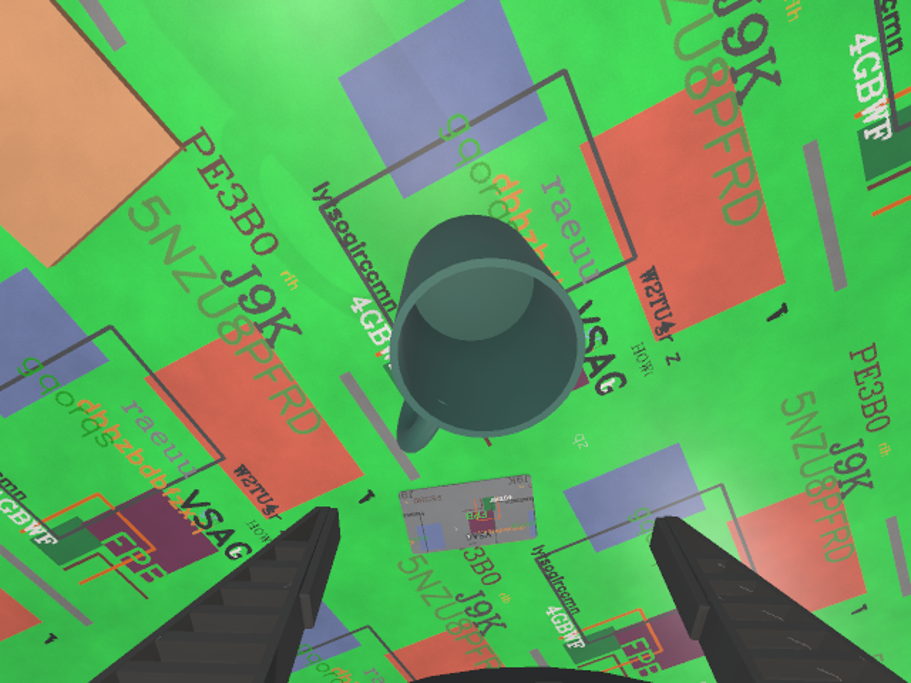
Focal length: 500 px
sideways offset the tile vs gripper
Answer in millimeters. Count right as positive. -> -190
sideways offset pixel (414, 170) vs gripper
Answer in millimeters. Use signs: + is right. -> -32
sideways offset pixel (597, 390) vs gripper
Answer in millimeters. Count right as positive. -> 72
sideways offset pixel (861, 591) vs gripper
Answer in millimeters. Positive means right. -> 287
